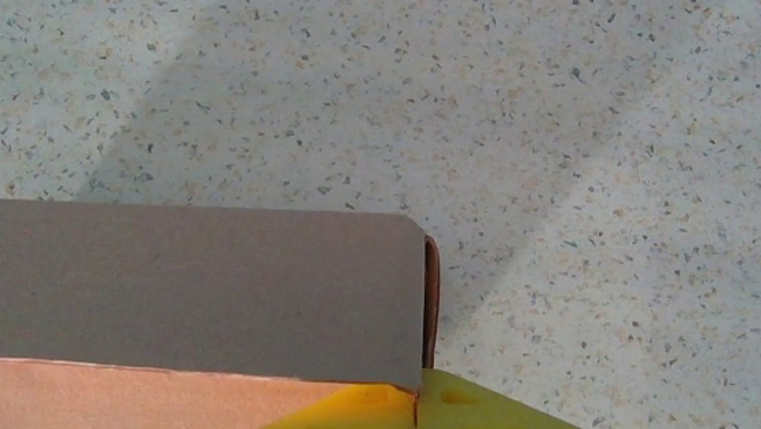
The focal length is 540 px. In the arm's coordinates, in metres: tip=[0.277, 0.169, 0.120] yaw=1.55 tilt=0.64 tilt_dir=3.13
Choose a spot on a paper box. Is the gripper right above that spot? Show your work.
Paper box: pixel (187, 275)
Going straight down, the gripper lands at: (416, 343)
Error right in the picture ≈ -0.039 m
Error up in the picture ≈ 0.020 m
Picture right, in the arm's axes = (cos(yaw), sin(yaw)) = (cos(1.55), sin(1.55)) = (0.021, 1.000)
Picture up, in the arm's axes = (-sin(yaw), cos(yaw)) = (-1.000, 0.021)
Move = error right · picture right + error up · picture up = -0.039 · (0.021, 1.000) + 0.020 · (-1.000, 0.021) = (-0.021, -0.039) m
New position = tip + move = (0.277, 0.169) + (-0.021, -0.039) = (0.256, 0.130) m
Distance to move = √((-0.021)² + (-0.039)²) = 0.044 m
Lined up (within 0.02 m)? 0.044 ≥ 0.02, so no
